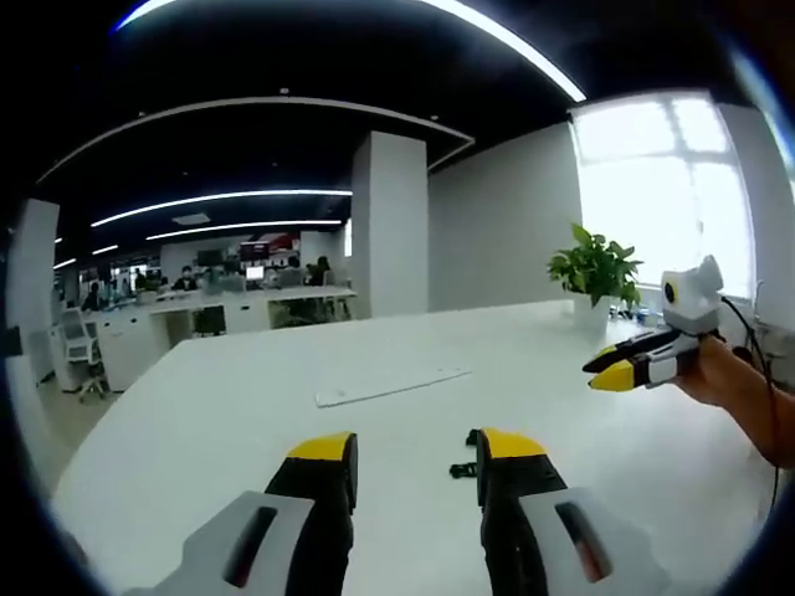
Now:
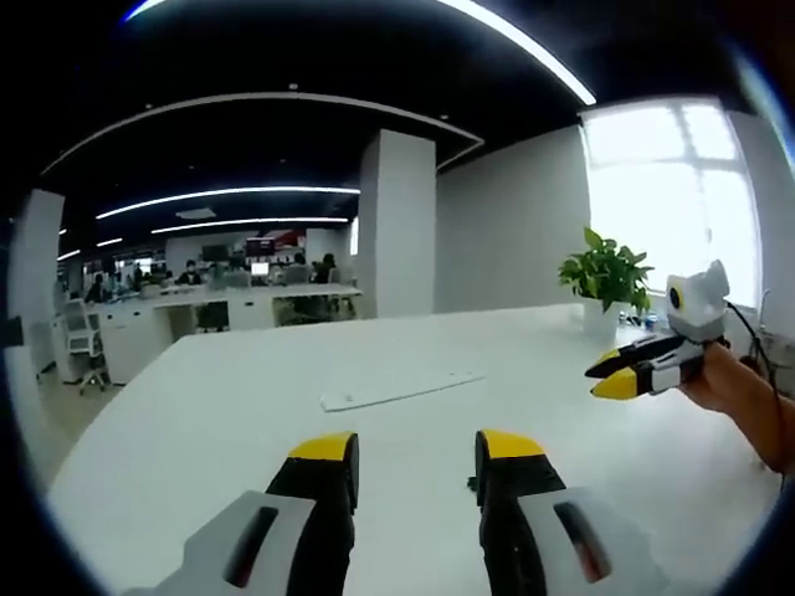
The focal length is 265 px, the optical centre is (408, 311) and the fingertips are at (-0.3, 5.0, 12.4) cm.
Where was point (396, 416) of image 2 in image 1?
[388, 410]
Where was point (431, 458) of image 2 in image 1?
[423, 449]
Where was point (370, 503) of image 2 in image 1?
[369, 501]
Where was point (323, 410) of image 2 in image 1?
[316, 406]
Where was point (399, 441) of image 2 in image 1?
[391, 433]
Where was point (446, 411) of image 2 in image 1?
[437, 405]
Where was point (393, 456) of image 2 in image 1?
[384, 447]
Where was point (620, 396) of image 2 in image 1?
[617, 388]
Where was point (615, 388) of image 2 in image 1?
[612, 380]
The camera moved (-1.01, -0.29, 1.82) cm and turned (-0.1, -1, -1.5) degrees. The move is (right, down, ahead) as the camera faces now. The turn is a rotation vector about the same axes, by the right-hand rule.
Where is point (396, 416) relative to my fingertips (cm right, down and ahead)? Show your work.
Same point in image 1: (388, 410)
Lens distortion: small
Corrected for the turn = (388, 410) rotated by (0.1, 1, 1.5) degrees = (390, 409)
Disparity in y = 409 - 416 = -7 px, too small to triangulate
Depth ≈ 34.1 cm
Right of the camera ≈ -1.7 cm
Down from the camera ≈ 14.3 cm
Offset = (right, down, depth) - fingertips = (-1.7, 14.3, 34.1) - (-0.3, 5.0, 12.4) = (-1.4, 9.3, 21.7) cm
Between the fingers? no
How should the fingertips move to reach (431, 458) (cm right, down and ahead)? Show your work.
Same point in image 1: (423, 449)
Lens distortion: too large to triangulate
Depth ≈ 25.2 cm
Right of the camera ≈ 2.4 cm
Down from the camera ≈ 15.8 cm
Offset = (right, down, depth) - fingertips = (2.4, 15.8, 25.2) - (-0.3, 5.0, 12.4) = (2.7, 10.8, 12.8) cm
Between the fingers? no
